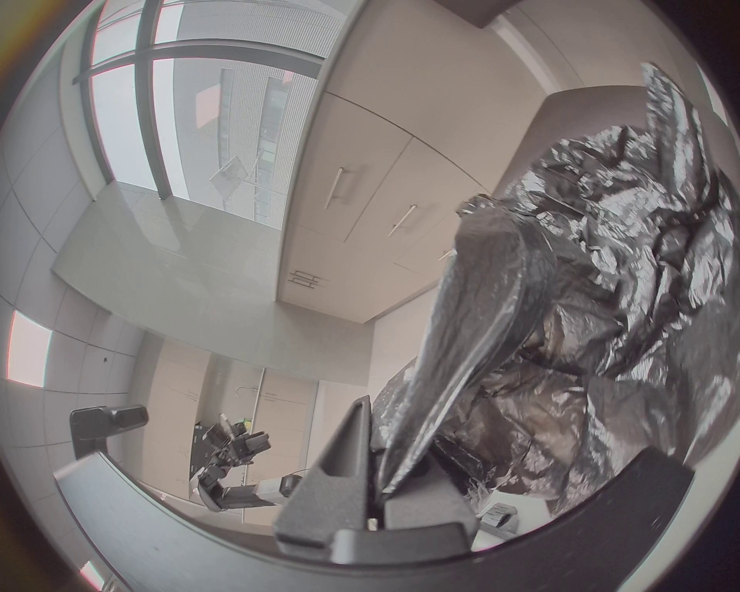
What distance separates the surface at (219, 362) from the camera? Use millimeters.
It's 2221 millimeters away.
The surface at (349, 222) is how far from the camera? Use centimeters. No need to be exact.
Depth: 65 centimeters.
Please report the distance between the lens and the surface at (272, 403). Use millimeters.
It's roughly 2207 millimeters from the lens.
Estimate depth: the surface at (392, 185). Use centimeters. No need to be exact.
It's about 50 centimeters away.
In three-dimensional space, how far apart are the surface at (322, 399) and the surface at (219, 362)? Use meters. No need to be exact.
Just about 1.51 meters.
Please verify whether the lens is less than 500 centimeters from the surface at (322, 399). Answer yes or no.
Yes.
